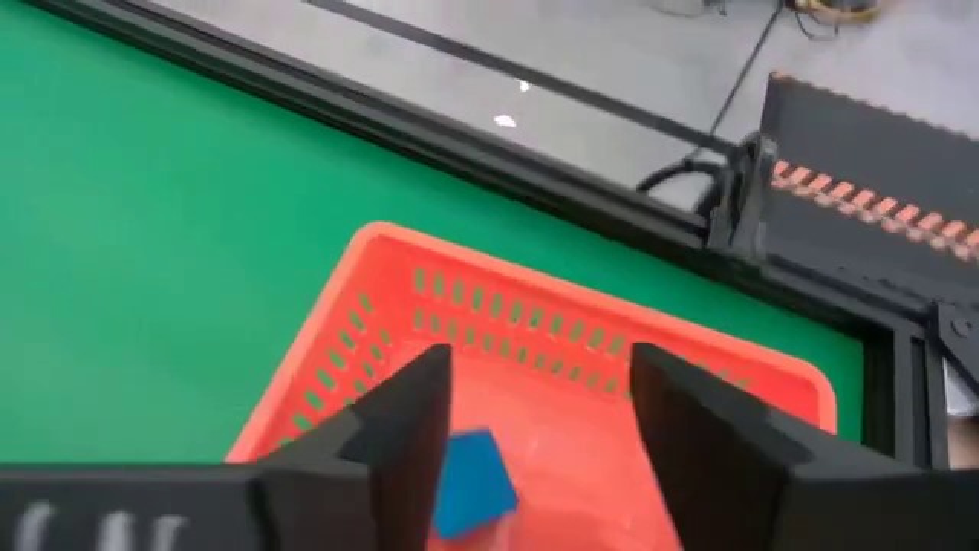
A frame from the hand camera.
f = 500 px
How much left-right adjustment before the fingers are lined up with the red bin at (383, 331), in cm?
Left 5.0 cm.

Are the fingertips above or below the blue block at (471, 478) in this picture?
Above.

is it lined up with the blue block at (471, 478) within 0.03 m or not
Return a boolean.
False

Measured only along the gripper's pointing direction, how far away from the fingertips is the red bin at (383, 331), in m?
~0.066 m.

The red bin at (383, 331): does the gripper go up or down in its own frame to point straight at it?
Down.

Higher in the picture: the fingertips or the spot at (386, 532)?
The fingertips.

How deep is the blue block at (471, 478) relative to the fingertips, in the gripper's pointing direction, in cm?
~3.2 cm.

